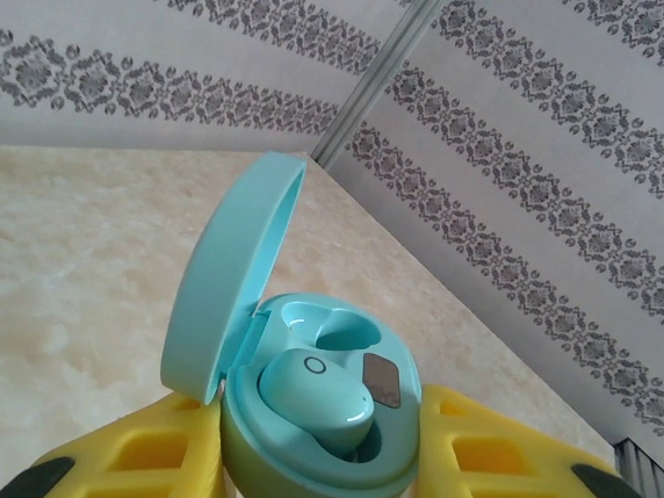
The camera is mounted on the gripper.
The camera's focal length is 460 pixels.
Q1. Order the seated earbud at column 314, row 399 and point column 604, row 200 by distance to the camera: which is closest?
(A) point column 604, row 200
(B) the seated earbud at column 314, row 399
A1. B

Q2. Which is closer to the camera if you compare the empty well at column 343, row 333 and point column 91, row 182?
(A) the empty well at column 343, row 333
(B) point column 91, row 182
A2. A

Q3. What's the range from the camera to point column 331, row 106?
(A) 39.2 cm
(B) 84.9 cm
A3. B

